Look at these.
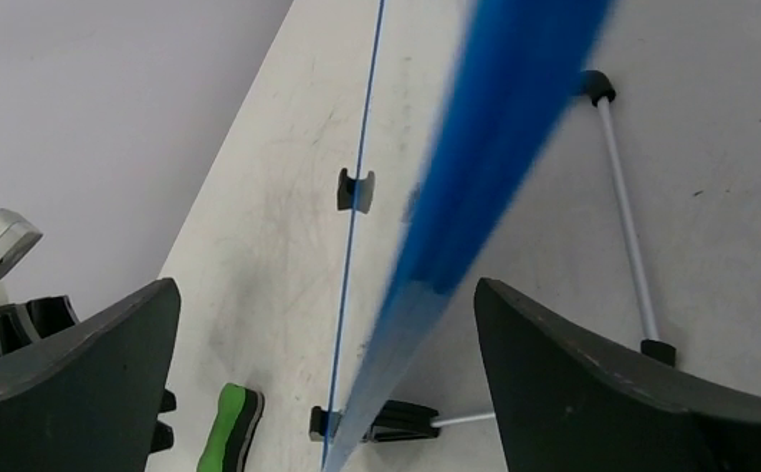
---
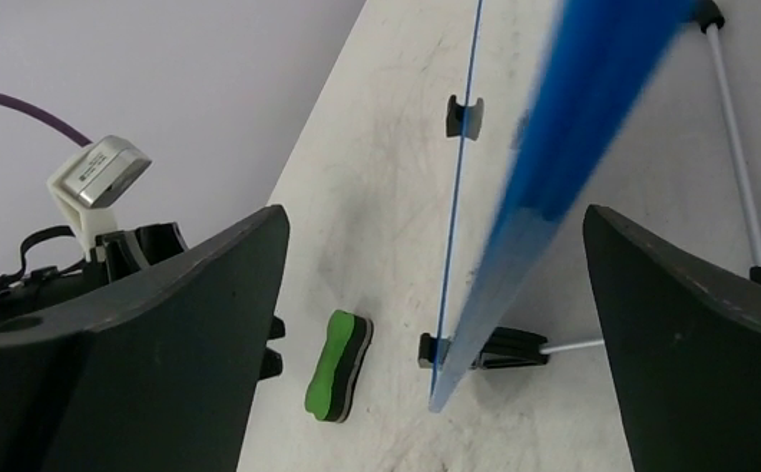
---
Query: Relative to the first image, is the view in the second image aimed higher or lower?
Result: lower
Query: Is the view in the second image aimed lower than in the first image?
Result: yes
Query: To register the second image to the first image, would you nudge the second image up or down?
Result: down
